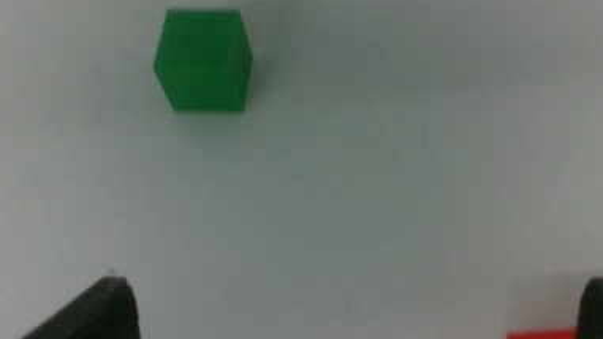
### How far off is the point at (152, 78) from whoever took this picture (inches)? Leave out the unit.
20.8

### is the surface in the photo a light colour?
yes, it's pale grey

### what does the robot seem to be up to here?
it looks like it's moving over a table to pick up or sort coloured blocks.

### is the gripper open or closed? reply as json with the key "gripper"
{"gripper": "open"}

